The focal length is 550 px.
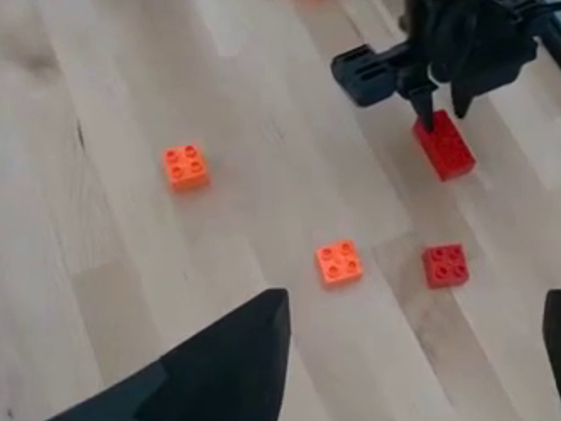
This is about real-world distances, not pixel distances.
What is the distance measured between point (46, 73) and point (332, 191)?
0.28 metres

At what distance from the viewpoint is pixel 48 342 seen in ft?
1.45

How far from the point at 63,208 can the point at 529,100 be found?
17.94 inches

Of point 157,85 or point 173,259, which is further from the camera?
point 157,85

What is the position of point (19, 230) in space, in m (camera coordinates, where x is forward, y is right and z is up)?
(0.478, -0.208, -0.017)

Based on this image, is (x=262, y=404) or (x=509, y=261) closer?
(x=262, y=404)

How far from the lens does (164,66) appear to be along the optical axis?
550 mm

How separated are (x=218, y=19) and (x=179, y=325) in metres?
0.31

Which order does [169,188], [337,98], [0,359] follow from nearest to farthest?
[0,359] < [169,188] < [337,98]

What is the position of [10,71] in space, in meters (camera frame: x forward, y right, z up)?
(0.544, -0.242, 0.126)

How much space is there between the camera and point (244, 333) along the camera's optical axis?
0.08m

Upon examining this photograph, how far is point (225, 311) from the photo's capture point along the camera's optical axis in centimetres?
45.0

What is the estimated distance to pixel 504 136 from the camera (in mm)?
524

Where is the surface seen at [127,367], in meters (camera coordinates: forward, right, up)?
(0.432, -0.114, -0.120)

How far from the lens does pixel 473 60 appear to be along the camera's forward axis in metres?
0.39

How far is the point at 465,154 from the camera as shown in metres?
0.49

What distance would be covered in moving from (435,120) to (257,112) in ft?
0.55

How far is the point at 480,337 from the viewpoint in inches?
17.34

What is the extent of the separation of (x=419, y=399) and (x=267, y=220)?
0.646ft

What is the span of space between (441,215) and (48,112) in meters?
0.36

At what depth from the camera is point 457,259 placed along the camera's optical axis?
1.478 ft

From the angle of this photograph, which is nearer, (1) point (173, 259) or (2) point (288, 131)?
(1) point (173, 259)

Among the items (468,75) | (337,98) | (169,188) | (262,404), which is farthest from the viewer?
(337,98)
